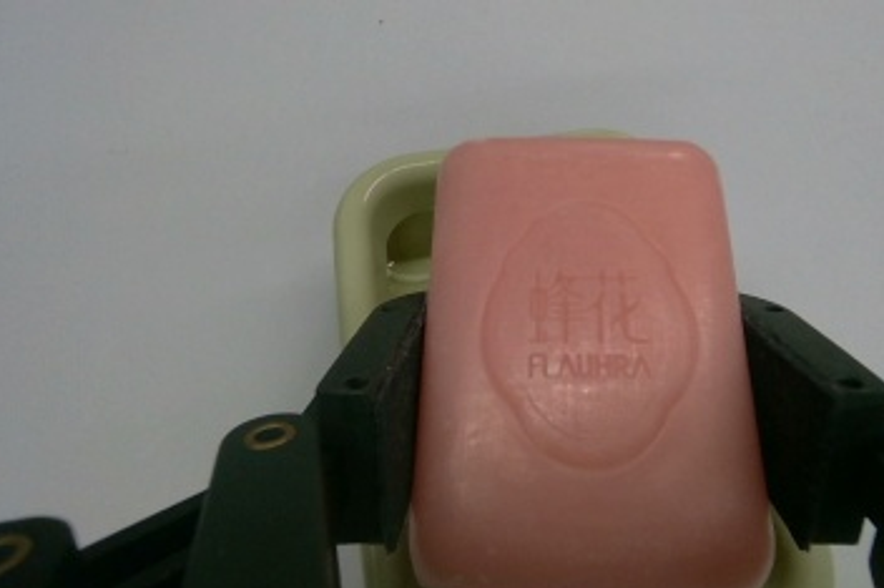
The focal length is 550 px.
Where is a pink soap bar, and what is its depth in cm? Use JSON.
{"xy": [588, 483], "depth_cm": 7.3}
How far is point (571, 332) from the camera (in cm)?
7.8
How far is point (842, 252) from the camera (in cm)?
16.4
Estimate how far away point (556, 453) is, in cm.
7.4
